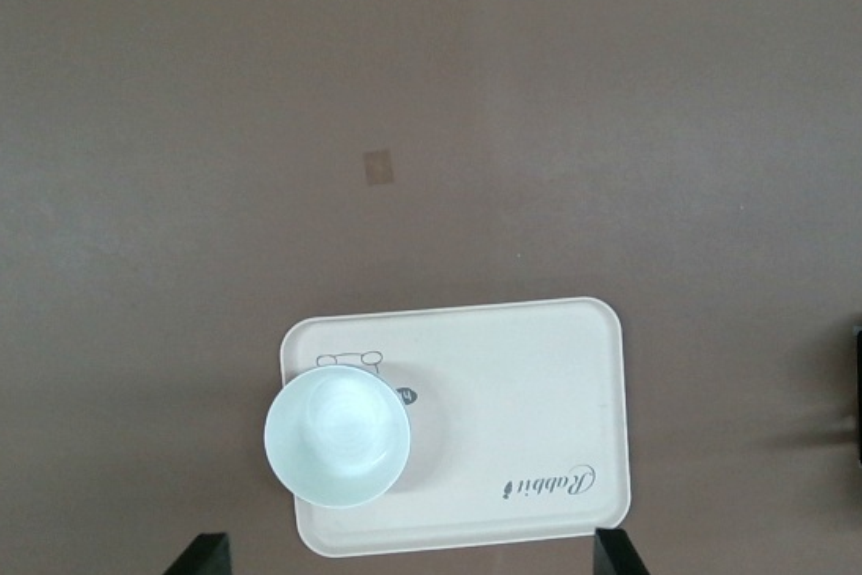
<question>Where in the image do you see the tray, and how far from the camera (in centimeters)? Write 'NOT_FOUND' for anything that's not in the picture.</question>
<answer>column 544, row 400, 55.9 cm</answer>
